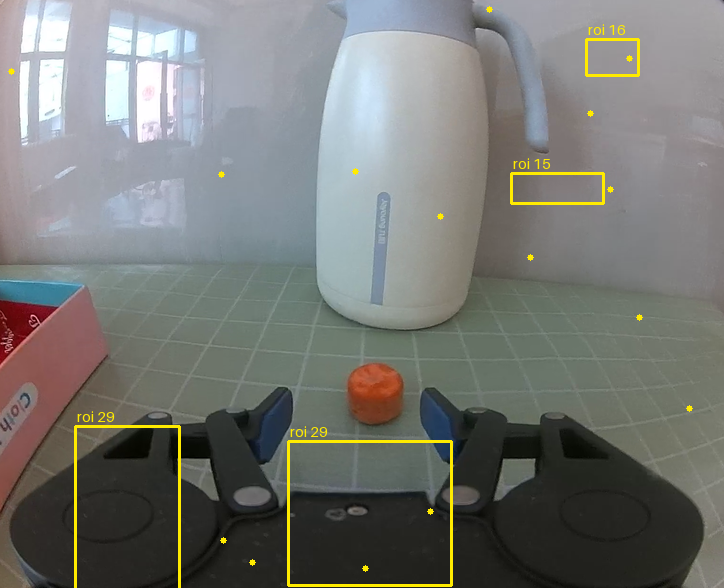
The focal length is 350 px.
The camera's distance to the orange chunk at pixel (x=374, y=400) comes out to 7 inches.
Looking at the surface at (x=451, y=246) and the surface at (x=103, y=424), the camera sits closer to the surface at (x=103, y=424).
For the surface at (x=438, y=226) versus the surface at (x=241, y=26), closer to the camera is the surface at (x=438, y=226).
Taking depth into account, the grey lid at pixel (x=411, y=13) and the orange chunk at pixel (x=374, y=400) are 9 inches apart.
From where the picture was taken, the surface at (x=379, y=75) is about 8 inches away.
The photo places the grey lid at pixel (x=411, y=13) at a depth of 7 inches.
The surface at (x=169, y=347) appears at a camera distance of 9 inches.
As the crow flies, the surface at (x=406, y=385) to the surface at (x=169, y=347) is 7 inches.
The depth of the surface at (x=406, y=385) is 8 inches.
